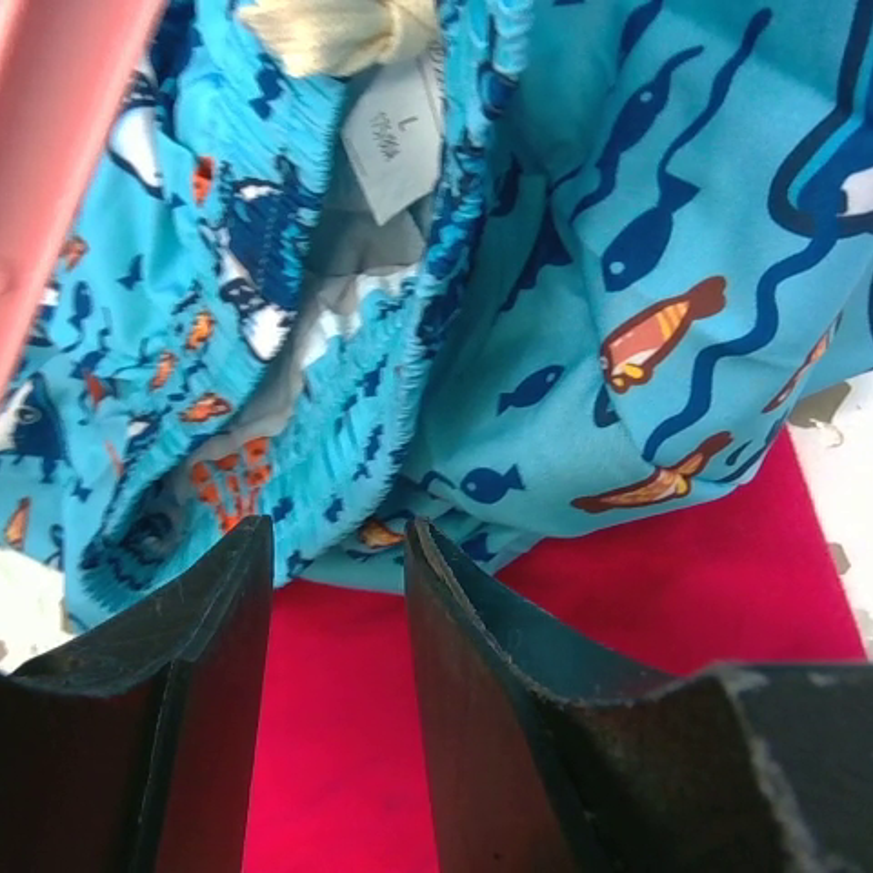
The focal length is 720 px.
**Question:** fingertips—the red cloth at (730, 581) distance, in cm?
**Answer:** Estimated at 10.2 centimeters.

